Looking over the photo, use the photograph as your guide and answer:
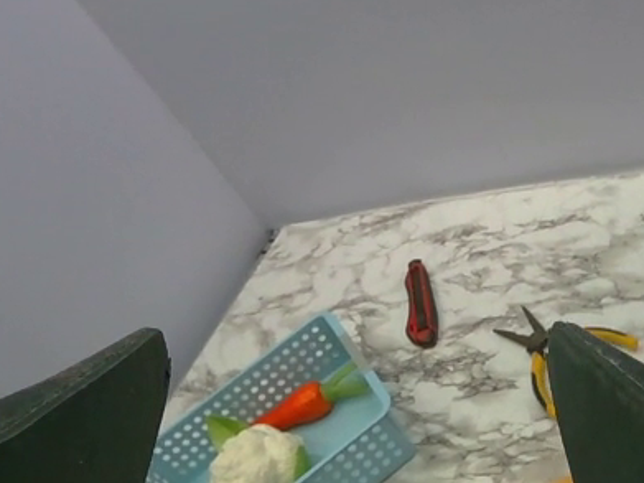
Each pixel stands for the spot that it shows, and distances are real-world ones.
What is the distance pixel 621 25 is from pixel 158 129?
0.730 meters

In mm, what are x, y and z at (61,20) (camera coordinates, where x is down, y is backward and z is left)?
(-327, -999, 384)

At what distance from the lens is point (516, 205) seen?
0.875 metres

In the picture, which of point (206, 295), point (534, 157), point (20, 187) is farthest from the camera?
point (206, 295)

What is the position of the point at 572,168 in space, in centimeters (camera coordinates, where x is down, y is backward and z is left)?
(-9.8, -84.7, -33.8)

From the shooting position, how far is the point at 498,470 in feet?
1.957

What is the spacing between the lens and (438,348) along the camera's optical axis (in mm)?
757

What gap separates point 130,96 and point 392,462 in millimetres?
725

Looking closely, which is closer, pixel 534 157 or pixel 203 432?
pixel 203 432

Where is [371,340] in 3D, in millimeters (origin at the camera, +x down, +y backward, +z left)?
(128, -837, -65)

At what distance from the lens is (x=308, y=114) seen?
39.07 inches

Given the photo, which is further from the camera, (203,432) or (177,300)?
(177,300)

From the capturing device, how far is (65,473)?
0.333ft

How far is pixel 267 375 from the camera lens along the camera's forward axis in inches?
31.38

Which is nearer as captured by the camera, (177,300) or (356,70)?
(356,70)

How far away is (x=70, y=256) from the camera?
0.962 metres

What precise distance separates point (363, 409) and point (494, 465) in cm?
18.7

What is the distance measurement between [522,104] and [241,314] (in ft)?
1.776

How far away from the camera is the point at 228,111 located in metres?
1.065

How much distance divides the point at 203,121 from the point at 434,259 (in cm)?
47.4

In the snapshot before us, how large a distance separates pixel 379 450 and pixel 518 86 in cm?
47.1

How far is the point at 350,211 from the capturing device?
1.111 metres

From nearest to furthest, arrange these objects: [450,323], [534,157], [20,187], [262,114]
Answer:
[450,323], [534,157], [20,187], [262,114]
